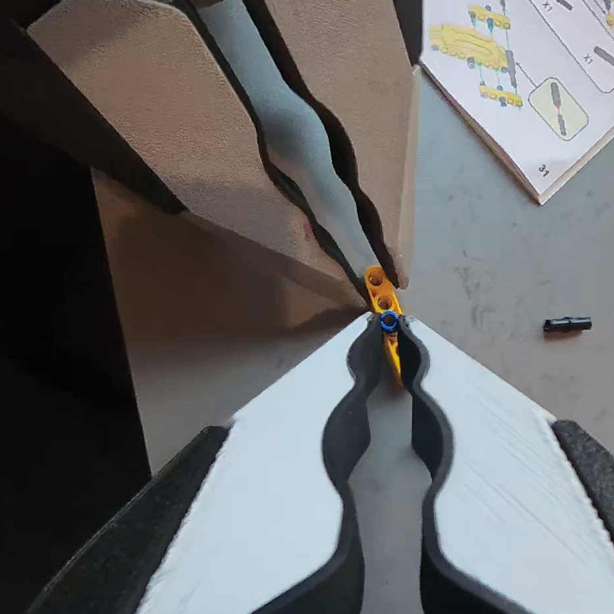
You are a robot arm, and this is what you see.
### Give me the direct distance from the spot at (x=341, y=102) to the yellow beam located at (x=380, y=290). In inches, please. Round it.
2 in

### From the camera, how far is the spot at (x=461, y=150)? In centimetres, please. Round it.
19 cm

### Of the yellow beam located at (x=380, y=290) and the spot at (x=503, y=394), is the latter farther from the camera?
no

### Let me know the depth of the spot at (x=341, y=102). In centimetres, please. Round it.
13 cm

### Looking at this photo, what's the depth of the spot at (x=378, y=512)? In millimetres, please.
160 mm

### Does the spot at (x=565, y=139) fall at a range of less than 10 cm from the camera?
no

